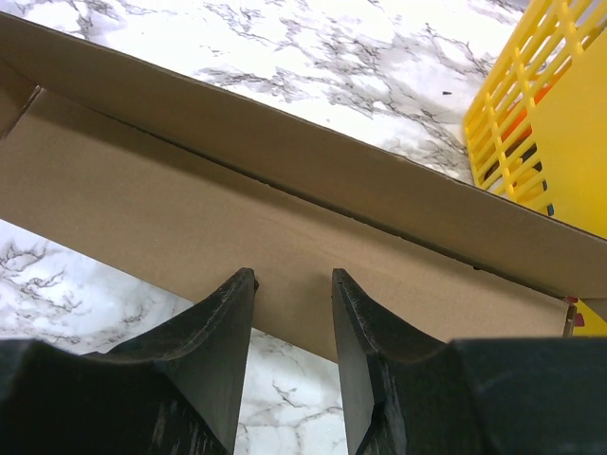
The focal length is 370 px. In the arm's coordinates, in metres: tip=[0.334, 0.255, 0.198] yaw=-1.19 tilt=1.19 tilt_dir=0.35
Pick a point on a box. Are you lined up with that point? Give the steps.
Box: pixel (169, 177)
Spot straight below the gripper: (290, 281)
Offset right in the picture: about -0.053 m
Offset up in the picture: about 0.044 m
Picture right, in the arm's axes = (cos(yaw), sin(yaw)) = (cos(-1.19), sin(-1.19)) = (0.372, -0.928)
Picture up, in the arm's axes = (-sin(yaw), cos(yaw)) = (0.928, 0.372)
Move = offset right * picture right + offset up * picture up = -0.053 * (0.372, -0.928) + 0.044 * (0.928, 0.372) = (0.021, 0.066) m
New position = tip + move = (0.334, 0.255) + (0.021, 0.066) = (0.355, 0.321) m
Length of the move = sqrt(0.021^2 + 0.066^2) = 0.069 m
Lined up (within 0.02 m)? 0.069 >= 0.02, so no
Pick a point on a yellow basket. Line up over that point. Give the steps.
Yellow basket: pixel (536, 118)
Spot straight below the gripper: (290, 281)
Offset right in the picture: about 0.176 m
Offset up in the picture: about 0.129 m
Picture right, in the arm's axes = (cos(yaw), sin(yaw)) = (cos(-1.19), sin(-1.19)) = (0.372, -0.928)
Picture up, in the arm's axes = (-sin(yaw), cos(yaw)) = (0.928, 0.372)
Move = offset right * picture right + offset up * picture up = 0.176 * (0.372, -0.928) + 0.129 * (0.928, 0.372) = (0.185, -0.115) m
New position = tip + move = (0.334, 0.255) + (0.185, -0.115) = (0.519, 0.140) m
Length of the move = sqrt(0.185^2 + (-0.115)^2) = 0.218 m
Lined up before moving (within 0.02 m)? 0.218 >= 0.02, so no
